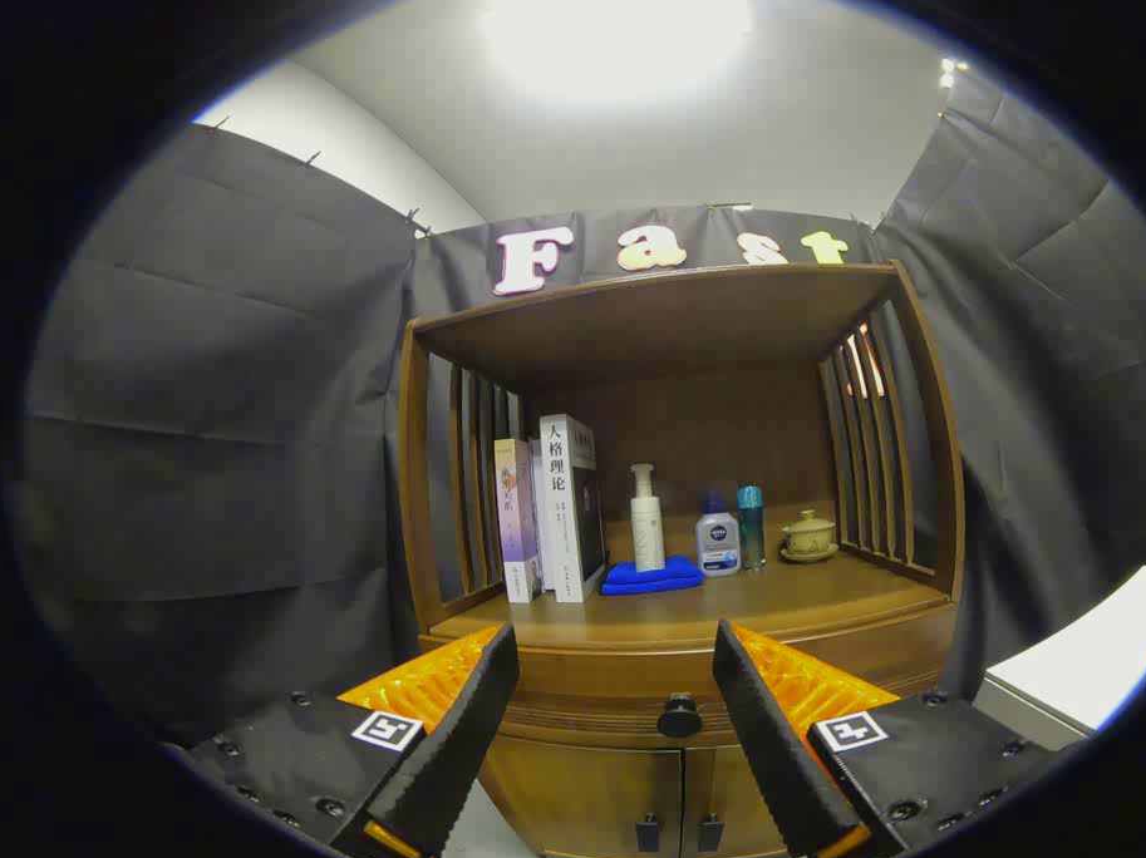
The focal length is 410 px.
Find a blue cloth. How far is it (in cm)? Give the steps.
Location: (680, 577)
Endpoints: (605, 581), (700, 570)
Size in pixels = sqrt((700 - 605)^2 + (581 - 570)^2) = 96 px
Physical size: about 12.2 cm
Depth = focal length * physical size / size in pixels = 410 * 12.2 / 96 = 52.1 cm
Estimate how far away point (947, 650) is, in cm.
27.3
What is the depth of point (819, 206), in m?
1.72
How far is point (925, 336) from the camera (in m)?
0.30
